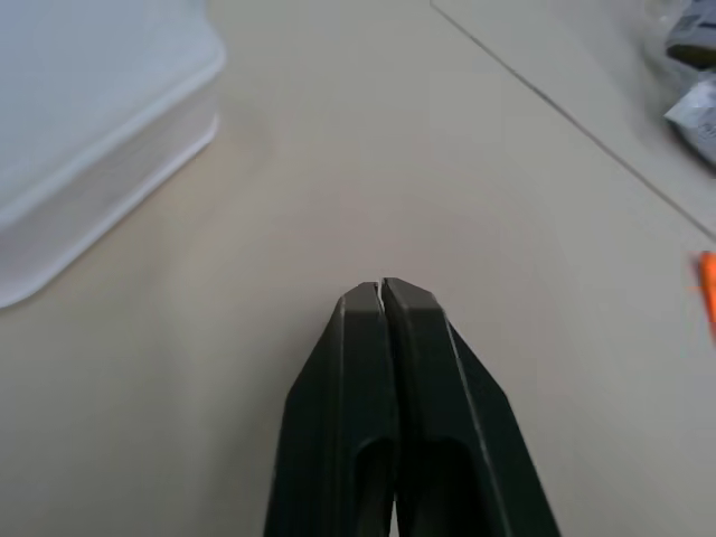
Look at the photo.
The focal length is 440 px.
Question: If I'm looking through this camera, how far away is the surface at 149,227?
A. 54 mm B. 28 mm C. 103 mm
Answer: C

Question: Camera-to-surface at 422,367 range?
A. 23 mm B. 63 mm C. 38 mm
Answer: B

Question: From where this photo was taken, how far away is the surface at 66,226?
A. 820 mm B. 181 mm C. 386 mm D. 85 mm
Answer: D

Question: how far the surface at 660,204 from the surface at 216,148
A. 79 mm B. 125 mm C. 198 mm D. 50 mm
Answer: C

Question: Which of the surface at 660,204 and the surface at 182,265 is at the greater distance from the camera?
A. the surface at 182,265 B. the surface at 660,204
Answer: B

